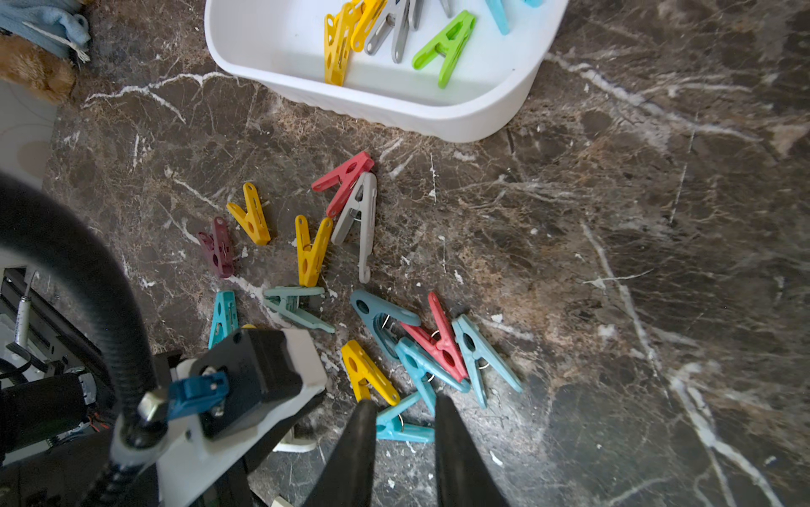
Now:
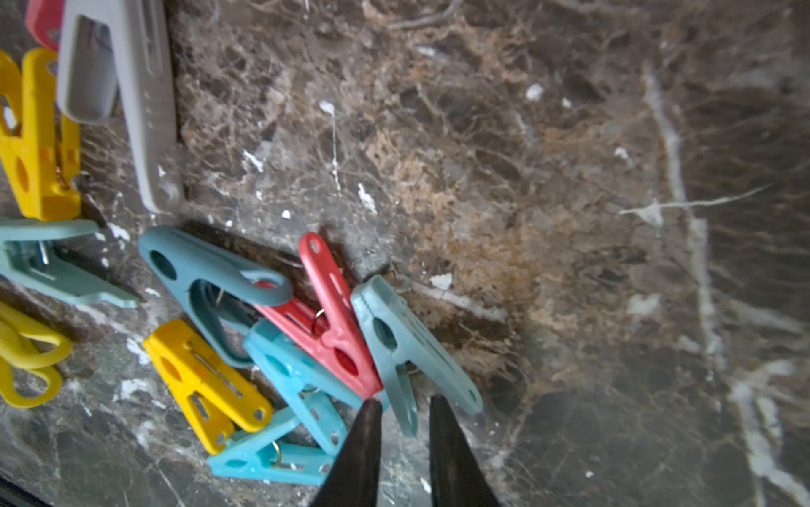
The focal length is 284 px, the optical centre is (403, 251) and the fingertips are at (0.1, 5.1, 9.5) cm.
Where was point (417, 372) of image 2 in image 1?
[486, 366]
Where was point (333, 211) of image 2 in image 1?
[441, 282]
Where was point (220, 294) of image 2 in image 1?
[384, 323]
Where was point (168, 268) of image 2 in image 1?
[365, 308]
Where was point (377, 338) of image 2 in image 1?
[465, 344]
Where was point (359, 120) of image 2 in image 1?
[455, 242]
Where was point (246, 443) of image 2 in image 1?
[386, 413]
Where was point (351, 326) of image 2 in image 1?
[451, 338]
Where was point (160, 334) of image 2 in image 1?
[349, 345]
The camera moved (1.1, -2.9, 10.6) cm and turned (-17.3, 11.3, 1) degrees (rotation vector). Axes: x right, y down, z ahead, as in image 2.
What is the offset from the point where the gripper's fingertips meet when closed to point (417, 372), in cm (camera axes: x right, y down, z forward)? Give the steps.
Match in image 1: (486, 366)
Lens distortion: small
With the camera's turn undone = (486, 366) rotated by (17.3, -11.3, -1) degrees = (425, 271)
Shift in y = 271 - 372 = -101 px
Pixels from centre = 271 - 251 = 20 px
Depth = (focal length · move down - pixels from centre · move ahead) / shift = (284 · (-2.9) - 20 · 10.6) / (-101) = (-823.6 - 212) / (-101) = -1035.6 / (-101) = 10.3 cm
Right of the camera ≈ 0.5 cm
Down from the camera ≈ 4.1 cm
Offset = (right, down, depth) - fingertips = (0.5, 4.1, 10.3) - (0.1, 5.1, 9.5) = (0.4, -1.0, 0.8) cm
Between the fingers? maybe
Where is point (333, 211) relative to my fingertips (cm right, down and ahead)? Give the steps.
Match in image 1: (441, 282)
Lens distortion: small
With the camera's turn undone = (441, 282) rotated by (17.3, -11.3, -1) degrees = (384, 195)
Shift in x = 384 - 333 = 51 px
Pixels from centre = 384 - 403 = -19 px
Depth = (focal length · move right - pixels from centre · move ahead) / shift = (284 · 1.1 - (-19) · 10.6) / 51 = (312.4 - (-201.4)) / 51 = 513.8 / 51 = 10.1 cm
Right of the camera = (x - centre x) · depth / focal length = (333 - 403) · 10.1 / 284 = -2.5 cm
Down from the camera = (y - centre y) · depth / focal length = (211 - 251) · 10.1 / 284 = -1.4 cm
Offset = (right, down, depth) - fingertips = (-2.5, -1.4, 10.1) - (0.1, 5.1, 9.5) = (-2.6, -6.5, 0.6) cm
Between the fingers? no
